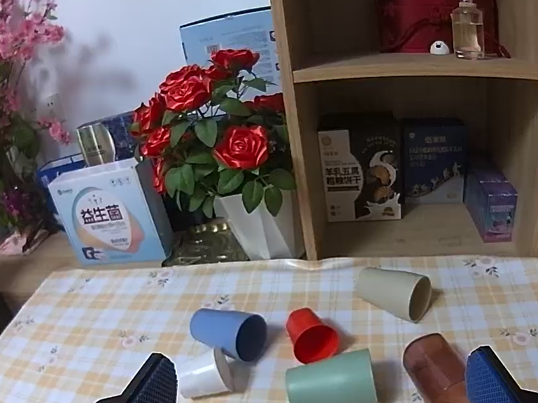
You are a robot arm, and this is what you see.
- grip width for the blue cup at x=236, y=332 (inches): 2.3
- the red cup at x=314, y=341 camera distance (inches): 21.1
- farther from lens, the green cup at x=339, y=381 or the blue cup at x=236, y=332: blue cup
